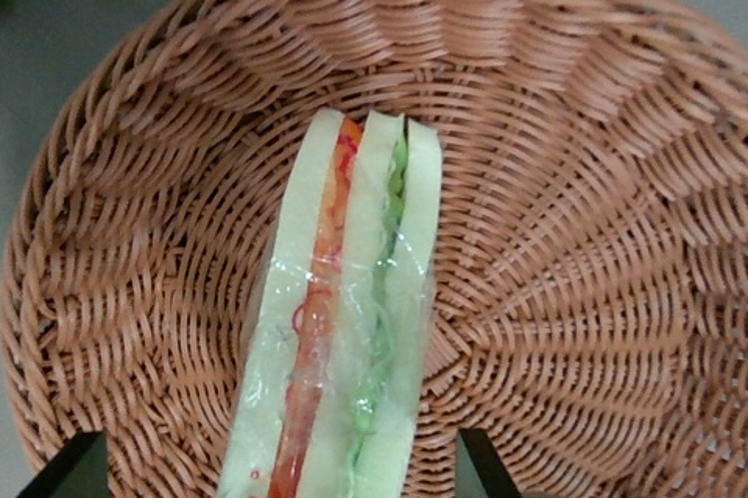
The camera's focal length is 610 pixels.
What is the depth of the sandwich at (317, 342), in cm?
17.6
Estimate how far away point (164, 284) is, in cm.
24.9
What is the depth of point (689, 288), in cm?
22.8
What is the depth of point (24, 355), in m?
0.214
